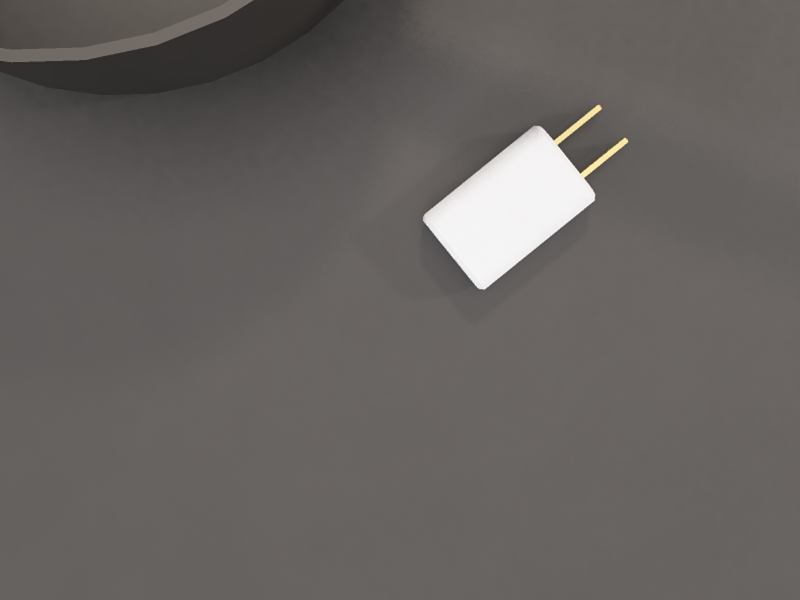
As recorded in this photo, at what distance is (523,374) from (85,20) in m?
0.172

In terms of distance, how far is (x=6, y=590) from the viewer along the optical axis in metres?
0.507

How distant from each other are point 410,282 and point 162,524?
10.7cm

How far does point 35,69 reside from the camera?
40.8 centimetres

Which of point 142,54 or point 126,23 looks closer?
point 142,54

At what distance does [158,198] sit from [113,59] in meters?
0.109

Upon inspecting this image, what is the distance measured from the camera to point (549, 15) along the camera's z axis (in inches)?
19.73

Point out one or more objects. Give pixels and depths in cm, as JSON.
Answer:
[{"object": "charger", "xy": [513, 204], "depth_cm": 48.5}]

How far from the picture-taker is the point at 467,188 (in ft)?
1.594

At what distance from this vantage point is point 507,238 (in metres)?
0.485

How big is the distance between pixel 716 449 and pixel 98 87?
216mm

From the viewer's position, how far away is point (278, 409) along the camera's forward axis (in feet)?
1.657

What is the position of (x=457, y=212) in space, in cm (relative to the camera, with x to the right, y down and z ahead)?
(1.7, -2.6, 48.5)

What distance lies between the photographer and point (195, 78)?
482 millimetres

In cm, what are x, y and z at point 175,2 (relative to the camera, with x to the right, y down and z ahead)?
(-6.8, -9.0, 49.7)

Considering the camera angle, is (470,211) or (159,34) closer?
(159,34)

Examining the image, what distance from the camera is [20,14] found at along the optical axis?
1.631ft
